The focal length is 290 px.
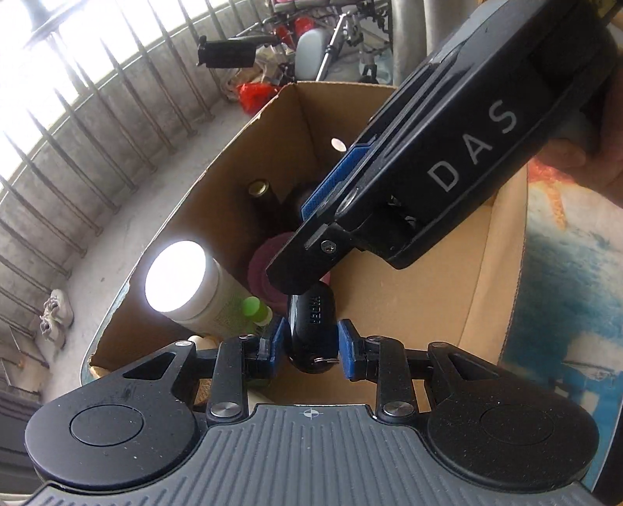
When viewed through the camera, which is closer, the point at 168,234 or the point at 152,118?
the point at 168,234

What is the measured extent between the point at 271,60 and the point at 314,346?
4.676 feet

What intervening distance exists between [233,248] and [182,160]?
1.257 metres

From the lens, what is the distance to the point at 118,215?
1186mm

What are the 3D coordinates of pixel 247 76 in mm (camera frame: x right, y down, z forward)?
(-348, -940, 1236)

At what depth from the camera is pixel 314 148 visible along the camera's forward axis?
0.954ft

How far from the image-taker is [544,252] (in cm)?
21.2

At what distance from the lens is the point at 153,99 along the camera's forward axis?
3.633 feet

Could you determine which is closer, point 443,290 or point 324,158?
point 443,290

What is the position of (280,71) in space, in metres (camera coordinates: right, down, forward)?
(-0.174, -0.915, 1.181)

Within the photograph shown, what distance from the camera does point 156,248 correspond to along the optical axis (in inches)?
7.08

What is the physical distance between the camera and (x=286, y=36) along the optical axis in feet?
3.685

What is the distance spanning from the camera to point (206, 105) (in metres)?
1.354

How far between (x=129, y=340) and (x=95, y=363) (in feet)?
0.108

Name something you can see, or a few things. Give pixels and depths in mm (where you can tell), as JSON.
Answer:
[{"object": "open cardboard box", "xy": [483, 273]}, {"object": "black key fob", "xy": [312, 331]}, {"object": "blue patterned table", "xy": [565, 280], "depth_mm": 193}]

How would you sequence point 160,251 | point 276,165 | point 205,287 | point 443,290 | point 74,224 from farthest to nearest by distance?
point 74,224 → point 276,165 → point 443,290 → point 160,251 → point 205,287

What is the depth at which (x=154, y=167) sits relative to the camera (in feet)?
4.182

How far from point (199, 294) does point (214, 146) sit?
1.282 meters
